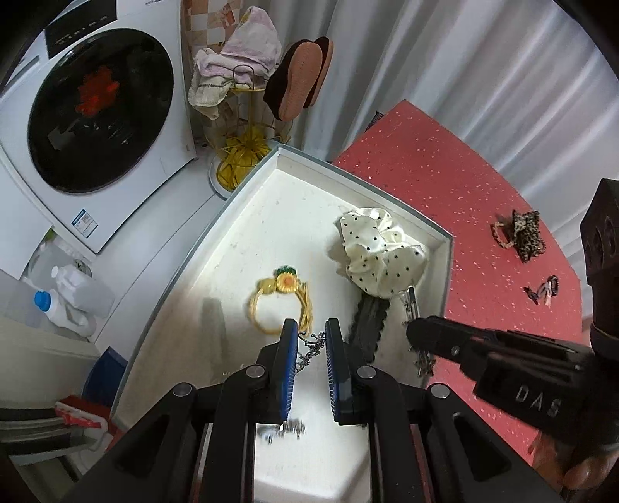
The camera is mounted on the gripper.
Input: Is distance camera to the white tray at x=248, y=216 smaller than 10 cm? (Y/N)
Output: N
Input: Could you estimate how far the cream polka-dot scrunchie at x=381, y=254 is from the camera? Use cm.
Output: Roughly 18.5 cm from the viewpoint.
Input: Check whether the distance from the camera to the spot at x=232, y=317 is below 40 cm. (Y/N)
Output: Y
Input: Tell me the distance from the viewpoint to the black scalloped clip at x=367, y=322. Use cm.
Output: The depth is 19.4 cm.
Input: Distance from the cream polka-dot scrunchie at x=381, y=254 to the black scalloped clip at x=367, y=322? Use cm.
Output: roughly 5.9 cm
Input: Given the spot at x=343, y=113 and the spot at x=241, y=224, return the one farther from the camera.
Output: The spot at x=343, y=113 is the farther one.
